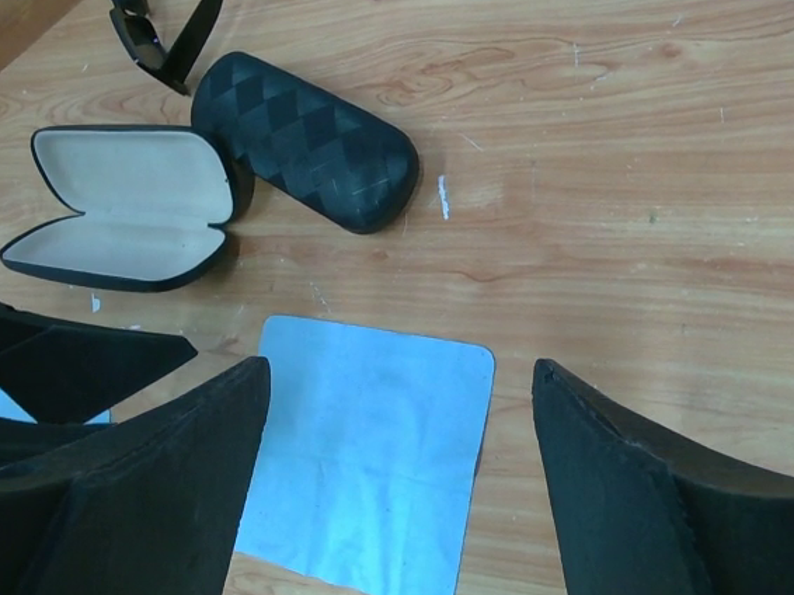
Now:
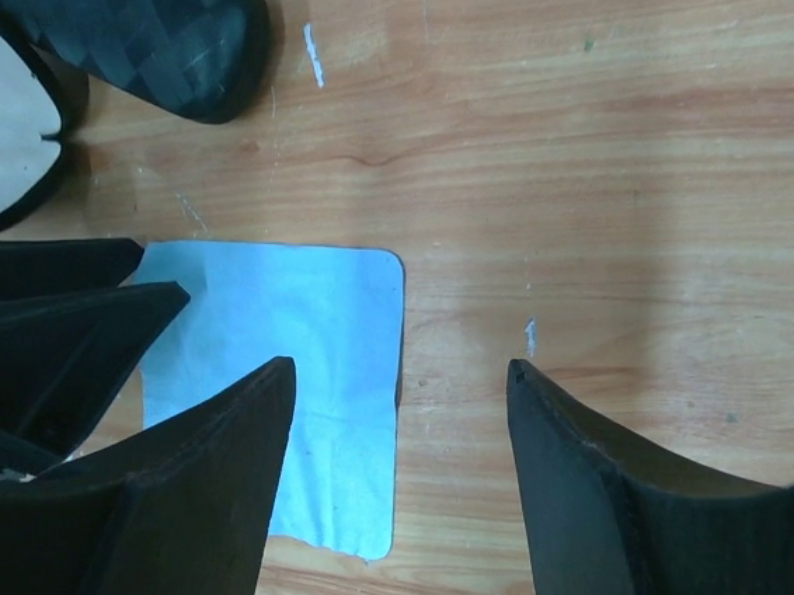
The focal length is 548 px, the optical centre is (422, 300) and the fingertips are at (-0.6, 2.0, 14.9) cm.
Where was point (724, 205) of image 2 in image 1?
[749, 342]
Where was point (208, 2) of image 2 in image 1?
[382, 150]
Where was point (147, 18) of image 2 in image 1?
[336, 156]
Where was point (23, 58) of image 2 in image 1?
[224, 167]
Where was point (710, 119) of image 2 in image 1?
[739, 280]
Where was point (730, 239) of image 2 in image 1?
[753, 367]
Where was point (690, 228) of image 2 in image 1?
[724, 355]
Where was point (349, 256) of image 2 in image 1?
[451, 347]
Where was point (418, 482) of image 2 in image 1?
[485, 545]
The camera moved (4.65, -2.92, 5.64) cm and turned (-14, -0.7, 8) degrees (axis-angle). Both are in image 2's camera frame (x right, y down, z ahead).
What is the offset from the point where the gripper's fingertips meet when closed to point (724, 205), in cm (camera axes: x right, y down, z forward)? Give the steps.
Match in image 1: (749, 342)
Lens distortion: small
Without the rotation = (749, 342) rotated by (14, 0.7, -8) degrees = (759, 159)
Disparity in y = 159 - 205 = -46 px
Pixels from centre = 159 - 300 = -141 px
Depth = (focal length · move down - pixels from centre · move ahead) / disparity = (548 · (-2.92) - (-141) · 5.64) / (-46) = (-1600.16 - (-795.24)) / (-46) = -804.92 / (-46) = 17.5 cm
Right of the camera ≈ 9.8 cm
Down from the camera ≈ -3.1 cm
Offset = (right, down, depth) - fingertips = (9.8, -3.1, 17.5) - (-0.6, 2.0, 14.9) = (10.4, -5.1, 2.6) cm
Would closing now pinch that exact spot? no
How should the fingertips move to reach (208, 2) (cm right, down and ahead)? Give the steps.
Match in image 1: (382, 150)
Lens distortion: small
Without the rotation = (382, 150) rotated by (14, 0.7, -8) degrees = (352, 1)
Disparity in x = 352 - 208 = 144 px
Pixels from centre = 352 - 422 = -70 px
Depth = (focal length · move right - pixels from centre · move ahead) / disparity = (548 · 4.65 - (-70) · 5.64) / 144 = (2548.2 - (-394.8)) / 144 = 2943 / 144 = 20.4 cm
Right of the camera ≈ -8.1 cm
Down from the camera ≈ -11.3 cm
Offset = (right, down, depth) - fingertips = (-8.1, -11.3, 20.4) - (-0.6, 2.0, 14.9) = (-7.5, -13.3, 5.5) cm
Would closing now pinch that exact spot? no
